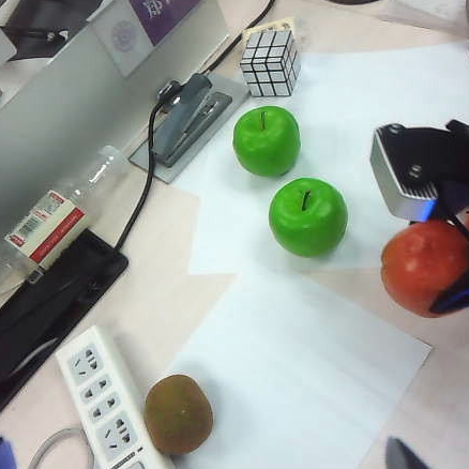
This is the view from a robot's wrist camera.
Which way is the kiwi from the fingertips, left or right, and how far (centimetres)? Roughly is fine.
left 5 centimeters
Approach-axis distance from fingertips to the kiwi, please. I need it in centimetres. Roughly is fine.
25 centimeters
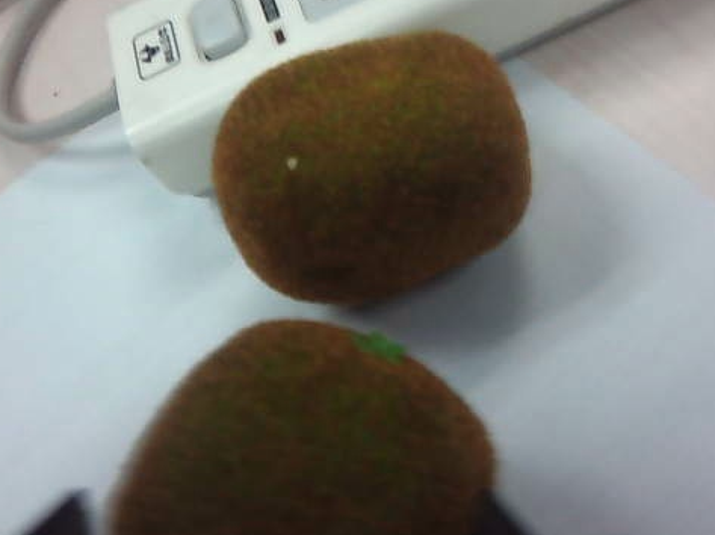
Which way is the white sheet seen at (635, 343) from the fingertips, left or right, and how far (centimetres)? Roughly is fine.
right 7 centimeters
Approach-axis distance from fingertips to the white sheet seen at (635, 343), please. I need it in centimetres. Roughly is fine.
5 centimeters
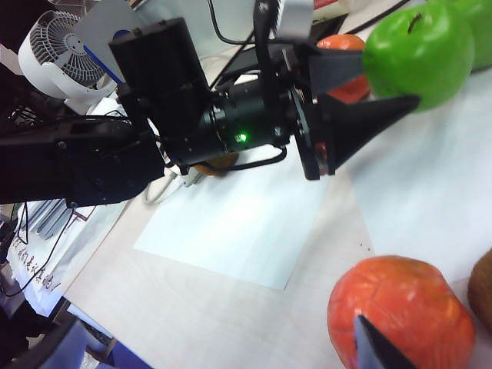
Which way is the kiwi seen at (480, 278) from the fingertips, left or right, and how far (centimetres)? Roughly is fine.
right 13 centimeters
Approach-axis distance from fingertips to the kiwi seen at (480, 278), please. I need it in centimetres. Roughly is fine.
7 centimeters
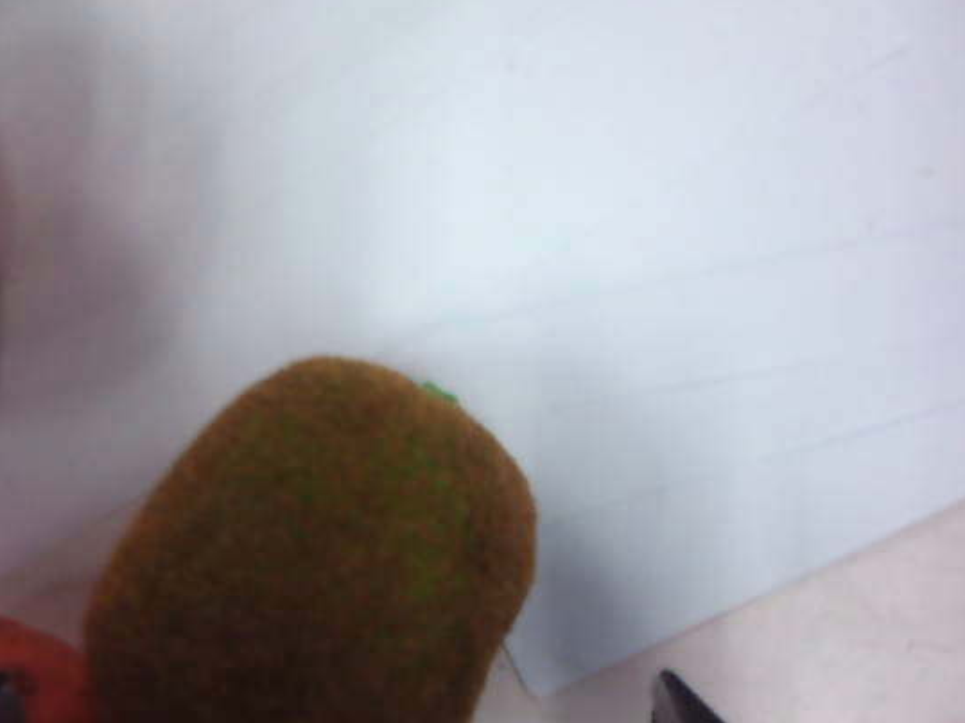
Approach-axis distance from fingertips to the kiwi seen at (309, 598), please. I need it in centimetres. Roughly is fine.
1 centimeter
